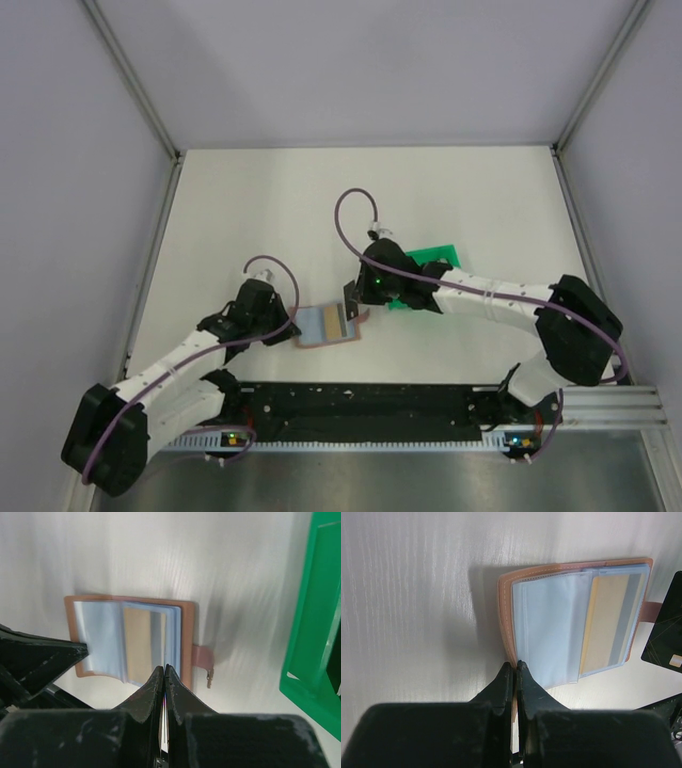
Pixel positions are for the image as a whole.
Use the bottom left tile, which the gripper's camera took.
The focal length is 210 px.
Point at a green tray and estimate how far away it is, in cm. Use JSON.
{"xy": [311, 618], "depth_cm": 12.1}
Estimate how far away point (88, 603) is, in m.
0.235
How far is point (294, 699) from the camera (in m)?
0.134
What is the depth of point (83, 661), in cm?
26.3
